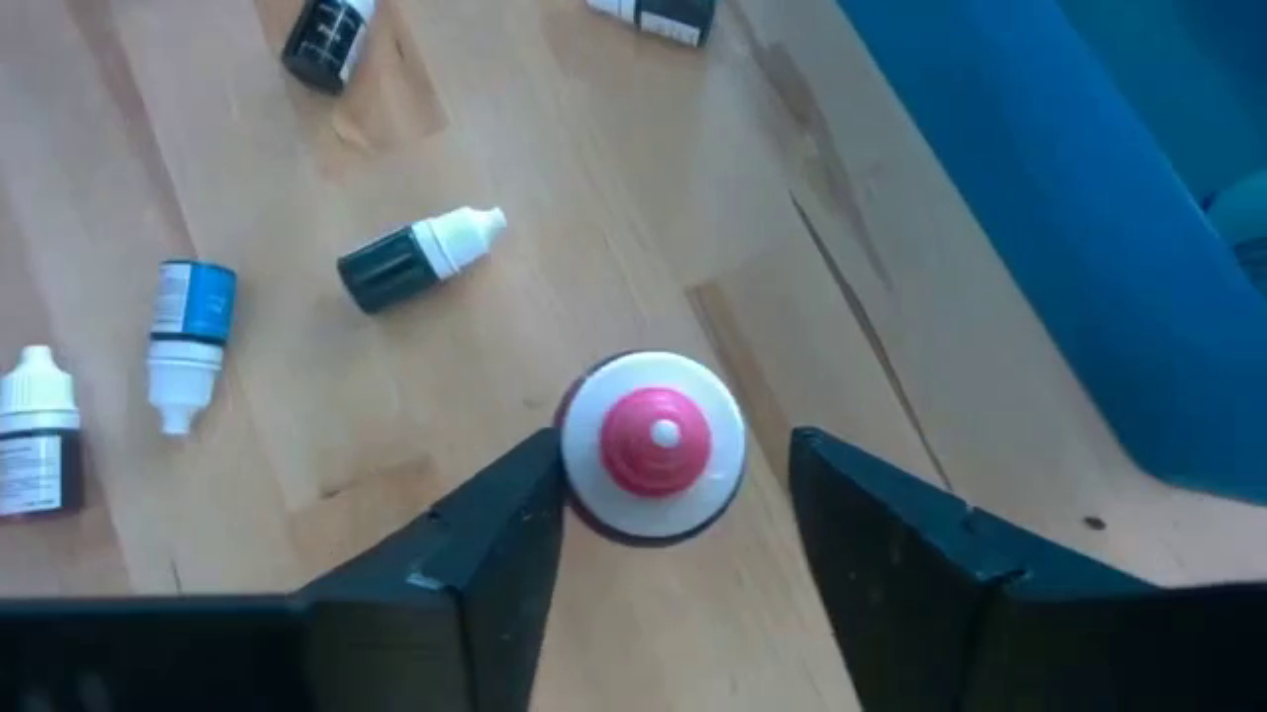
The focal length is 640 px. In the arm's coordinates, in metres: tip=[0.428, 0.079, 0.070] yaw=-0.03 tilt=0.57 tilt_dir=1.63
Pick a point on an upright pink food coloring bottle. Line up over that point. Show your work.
Upright pink food coloring bottle: pixel (650, 444)
Spot straight below the gripper: (695, 465)
Gap right in the image: about -0.007 m
Gap up in the image: about 0.002 m
Image right, in the arm's axes = (cos(yaw), sin(yaw)) = (cos(-0.03), sin(-0.03)) = (1.000, -0.030)
Image up, in the arm's axes = (-sin(yaw), cos(yaw)) = (0.030, 1.000)
Move = gap right * image right + gap up * image up = -0.007 * (1.000, -0.030) + 0.002 * (0.030, 1.000) = (-0.007, 0.002) m
Target = tip + move = (0.428, 0.079) + (-0.007, 0.002) = (0.421, 0.081) m
Distance to move = sqrt((-0.007)^2 + 0.002^2) = 0.007 m
Lined up before moving (within 0.02 m)? 0.007 < 0.02, so yes
